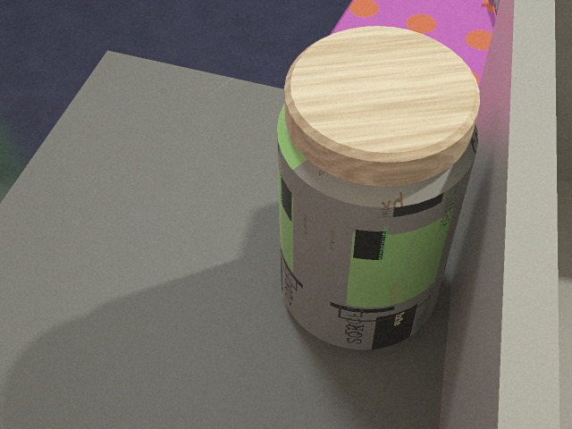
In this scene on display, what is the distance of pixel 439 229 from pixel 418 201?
0.95 inches

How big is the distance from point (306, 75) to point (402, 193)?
1.92 inches

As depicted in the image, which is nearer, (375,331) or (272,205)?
(375,331)

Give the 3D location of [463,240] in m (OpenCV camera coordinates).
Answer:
(0.072, 0.011, 0.319)

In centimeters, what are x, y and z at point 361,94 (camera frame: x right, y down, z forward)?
(2.4, -3.8, 24.5)

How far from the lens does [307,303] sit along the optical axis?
304 millimetres

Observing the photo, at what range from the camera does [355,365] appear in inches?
12.53

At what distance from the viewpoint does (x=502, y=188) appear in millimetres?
228

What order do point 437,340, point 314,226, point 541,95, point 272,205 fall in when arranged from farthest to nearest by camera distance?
point 272,205 > point 437,340 > point 314,226 > point 541,95

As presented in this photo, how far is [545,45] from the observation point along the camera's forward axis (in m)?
0.256

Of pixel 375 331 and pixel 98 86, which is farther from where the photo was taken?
pixel 98 86

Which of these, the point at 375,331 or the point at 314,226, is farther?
the point at 375,331

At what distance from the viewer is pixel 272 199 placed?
1.219 feet

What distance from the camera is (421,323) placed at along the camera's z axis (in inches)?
12.56

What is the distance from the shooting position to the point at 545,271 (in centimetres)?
20.2

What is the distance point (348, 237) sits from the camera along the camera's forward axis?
258 millimetres

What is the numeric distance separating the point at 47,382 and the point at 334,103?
167 mm

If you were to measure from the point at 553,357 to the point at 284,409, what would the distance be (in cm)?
14.2

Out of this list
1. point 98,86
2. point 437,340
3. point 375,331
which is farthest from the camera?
point 98,86

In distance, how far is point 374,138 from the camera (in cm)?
23.3

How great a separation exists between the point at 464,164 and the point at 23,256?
0.205 m

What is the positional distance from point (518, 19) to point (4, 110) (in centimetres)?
147.6

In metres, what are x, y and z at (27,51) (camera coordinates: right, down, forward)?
(-0.558, -0.352, 1.692)
